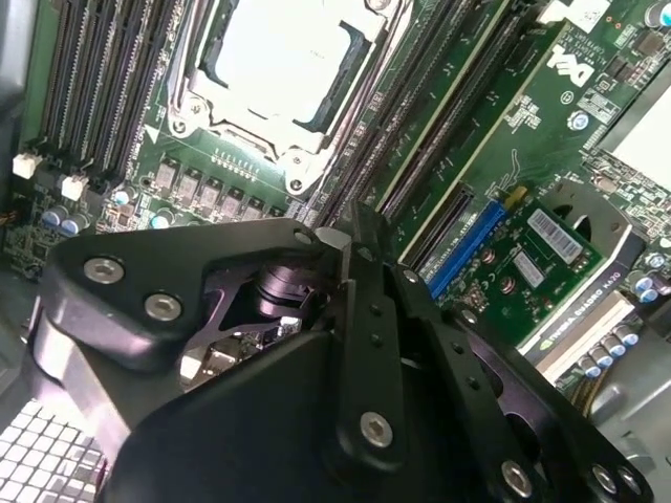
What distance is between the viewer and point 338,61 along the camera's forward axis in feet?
0.524

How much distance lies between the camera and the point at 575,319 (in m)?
0.140

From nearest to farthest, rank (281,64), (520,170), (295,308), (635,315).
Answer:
(295,308)
(281,64)
(520,170)
(635,315)

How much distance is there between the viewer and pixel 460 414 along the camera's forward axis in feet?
0.253

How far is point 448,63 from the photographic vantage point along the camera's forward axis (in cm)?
16.3

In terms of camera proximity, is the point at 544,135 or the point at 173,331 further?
the point at 544,135

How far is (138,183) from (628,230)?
0.194m

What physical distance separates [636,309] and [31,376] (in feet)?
0.858

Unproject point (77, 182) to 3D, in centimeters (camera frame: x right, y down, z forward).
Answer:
(-10.9, -2.8, 17.5)

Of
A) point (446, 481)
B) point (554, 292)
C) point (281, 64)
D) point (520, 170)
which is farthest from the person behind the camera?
point (520, 170)

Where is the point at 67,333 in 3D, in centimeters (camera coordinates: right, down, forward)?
(-4.5, 1.4, 7.0)

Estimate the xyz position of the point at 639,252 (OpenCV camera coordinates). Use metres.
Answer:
(0.096, 0.001, 0.129)

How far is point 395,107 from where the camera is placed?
0.172m

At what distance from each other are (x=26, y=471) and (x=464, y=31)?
305 mm

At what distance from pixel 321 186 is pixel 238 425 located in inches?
5.48

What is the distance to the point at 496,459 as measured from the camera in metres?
0.069

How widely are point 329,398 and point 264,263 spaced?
0.044m

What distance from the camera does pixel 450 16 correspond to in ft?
0.511

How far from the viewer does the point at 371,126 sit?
177mm

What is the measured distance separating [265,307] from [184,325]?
0.041 m

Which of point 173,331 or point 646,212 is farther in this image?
point 646,212

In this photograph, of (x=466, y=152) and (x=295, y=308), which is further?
(x=466, y=152)

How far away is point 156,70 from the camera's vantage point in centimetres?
16.8
